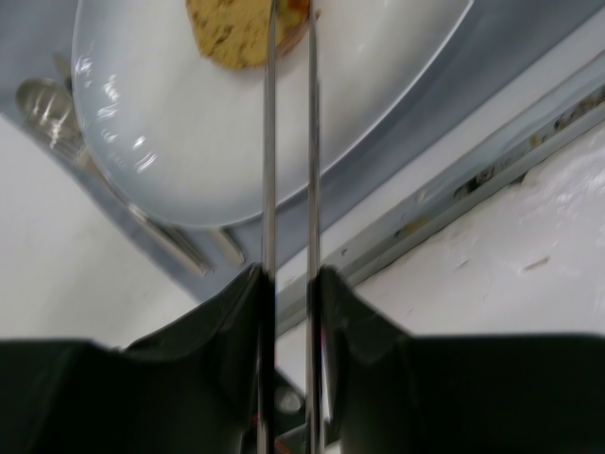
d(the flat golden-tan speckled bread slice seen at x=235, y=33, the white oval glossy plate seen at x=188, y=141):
8.9 centimetres.
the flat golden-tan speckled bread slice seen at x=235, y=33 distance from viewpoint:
21.9 centimetres.
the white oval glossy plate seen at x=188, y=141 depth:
27.7 centimetres.
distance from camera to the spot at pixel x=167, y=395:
5.2 centimetres.
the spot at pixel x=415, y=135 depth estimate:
23.5 centimetres.
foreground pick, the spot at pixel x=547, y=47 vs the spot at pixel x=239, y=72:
The spot at pixel x=547, y=47.
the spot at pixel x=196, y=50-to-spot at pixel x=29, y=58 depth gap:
4.1 centimetres.
